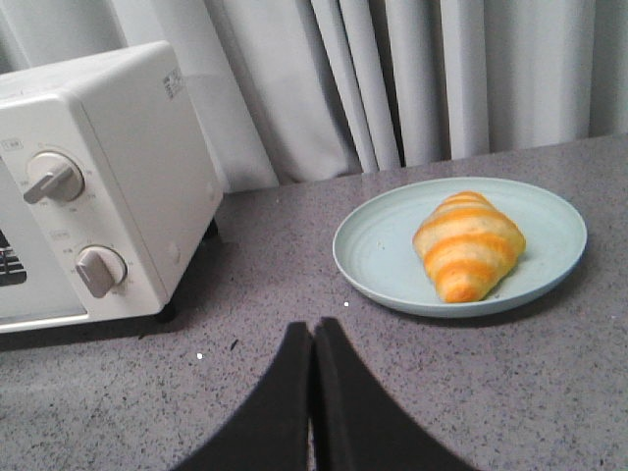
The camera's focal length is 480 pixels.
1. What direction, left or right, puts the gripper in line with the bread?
Right.
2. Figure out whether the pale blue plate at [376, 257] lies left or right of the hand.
Right.
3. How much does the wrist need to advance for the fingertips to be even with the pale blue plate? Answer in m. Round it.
About 0.30 m.
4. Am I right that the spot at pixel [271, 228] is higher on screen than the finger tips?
Yes.
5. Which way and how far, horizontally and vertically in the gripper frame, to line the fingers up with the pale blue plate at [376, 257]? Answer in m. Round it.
0.06 m to the right; 0.11 m down.
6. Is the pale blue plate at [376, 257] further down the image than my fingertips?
No.
